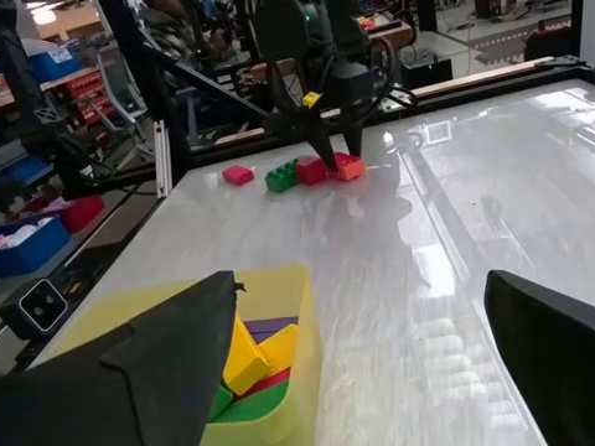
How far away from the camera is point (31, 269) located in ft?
8.394

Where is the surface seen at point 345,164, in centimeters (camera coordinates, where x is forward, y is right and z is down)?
(56.0, 6.6, -8.1)

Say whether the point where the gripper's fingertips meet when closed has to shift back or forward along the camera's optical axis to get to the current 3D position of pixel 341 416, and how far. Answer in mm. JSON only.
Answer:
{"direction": "forward", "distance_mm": 155}

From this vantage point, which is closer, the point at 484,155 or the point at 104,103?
the point at 484,155

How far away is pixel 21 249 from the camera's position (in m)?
2.519

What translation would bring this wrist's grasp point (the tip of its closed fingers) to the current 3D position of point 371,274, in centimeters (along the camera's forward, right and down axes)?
(27.2, 5.3, 2.9)

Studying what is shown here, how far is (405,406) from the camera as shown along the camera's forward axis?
10.09 inches

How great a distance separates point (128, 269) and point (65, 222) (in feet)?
9.014

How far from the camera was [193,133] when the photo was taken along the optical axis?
0.848 m

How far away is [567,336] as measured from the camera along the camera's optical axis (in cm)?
7.3

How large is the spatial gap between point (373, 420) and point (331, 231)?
0.798 ft

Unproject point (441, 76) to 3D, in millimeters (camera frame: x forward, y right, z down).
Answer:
(2411, 873, -886)

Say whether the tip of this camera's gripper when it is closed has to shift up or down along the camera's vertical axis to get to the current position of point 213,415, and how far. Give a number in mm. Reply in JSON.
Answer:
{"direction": "down", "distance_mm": 93}

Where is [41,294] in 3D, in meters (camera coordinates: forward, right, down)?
(0.432, -0.263, 0.074)

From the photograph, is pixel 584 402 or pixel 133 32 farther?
pixel 133 32

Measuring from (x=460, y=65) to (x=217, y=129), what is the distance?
3.082 m

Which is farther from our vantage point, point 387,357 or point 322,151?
point 322,151

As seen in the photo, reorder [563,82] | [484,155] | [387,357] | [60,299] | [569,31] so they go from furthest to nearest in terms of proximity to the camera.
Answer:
[569,31], [563,82], [484,155], [60,299], [387,357]

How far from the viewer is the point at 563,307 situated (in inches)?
3.06

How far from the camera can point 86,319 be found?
0.332m

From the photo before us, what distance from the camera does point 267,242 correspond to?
0.488 meters

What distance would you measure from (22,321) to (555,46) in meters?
3.329

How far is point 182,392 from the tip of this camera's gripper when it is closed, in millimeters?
50

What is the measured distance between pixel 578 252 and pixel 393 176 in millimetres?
255

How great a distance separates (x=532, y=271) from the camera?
0.323 m

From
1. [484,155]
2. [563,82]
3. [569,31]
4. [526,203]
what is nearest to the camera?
[526,203]

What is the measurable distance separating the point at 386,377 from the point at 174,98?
2.339 ft
